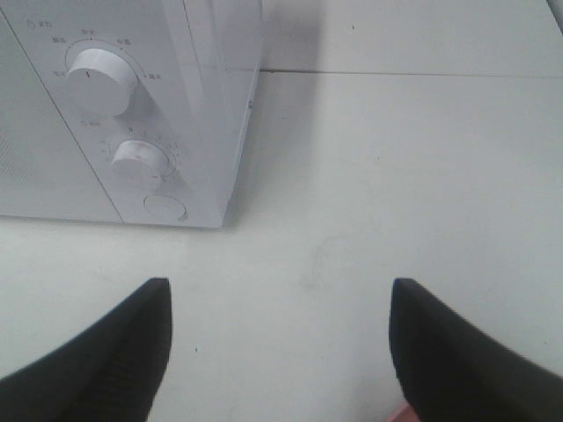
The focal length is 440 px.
**Question:** Depth check: is the surface at [449, 381] in front of the surface at [356, 154] from the camera's point of view? Answer yes or no.
**Answer:** Yes.

**Question:** Depth check: is the surface at [469, 391] in front of the surface at [473, 319] from the camera's point of view? Answer yes or no.
**Answer:** Yes.

**Question:** Depth check: is the surface at [289, 380] in front of the surface at [251, 105] from the camera's point of view? Answer yes or no.
**Answer:** Yes.

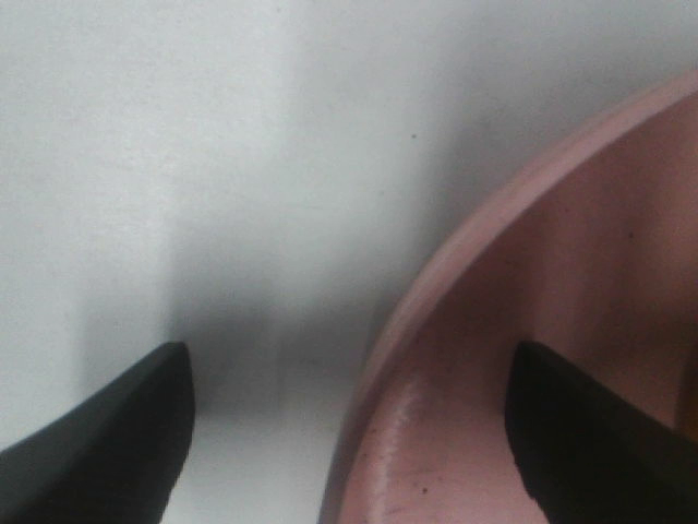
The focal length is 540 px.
**Question:** Depth check: is the surface at [589, 397] in front of the surface at [88, 338] from the camera's point of view? Answer yes or no.
**Answer:** Yes.

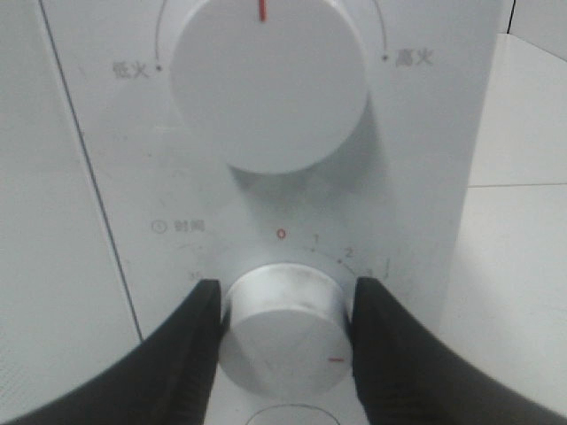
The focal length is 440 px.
**Question:** Depth check: is the surface at [512, 89] in front of the surface at [390, 111] from the camera's point of view? Answer yes or no.
**Answer:** No.

